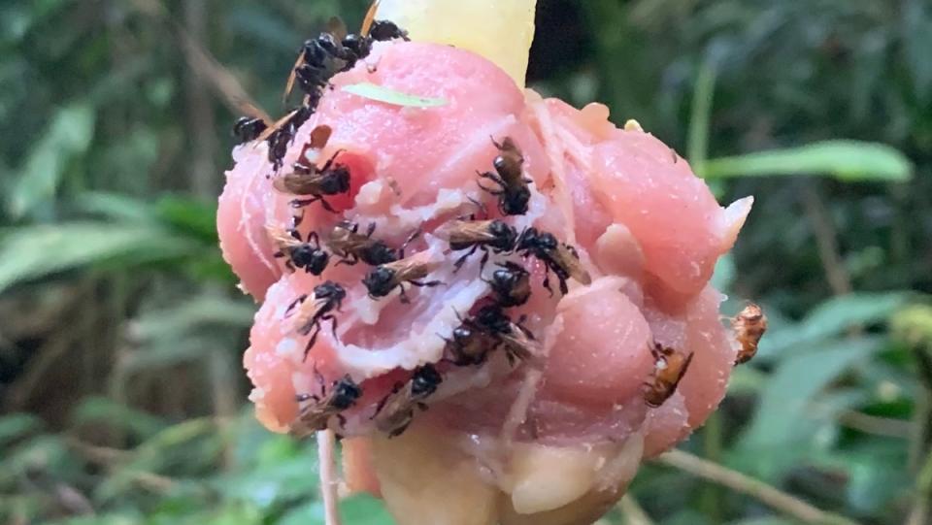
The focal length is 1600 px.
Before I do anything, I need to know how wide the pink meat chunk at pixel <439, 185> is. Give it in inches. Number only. 2.3
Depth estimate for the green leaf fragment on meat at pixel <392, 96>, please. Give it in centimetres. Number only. 18.1
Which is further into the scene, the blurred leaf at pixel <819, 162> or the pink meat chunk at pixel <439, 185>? blurred leaf
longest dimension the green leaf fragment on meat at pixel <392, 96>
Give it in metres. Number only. 0.012
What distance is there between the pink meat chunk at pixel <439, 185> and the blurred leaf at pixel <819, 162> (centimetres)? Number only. 18.1
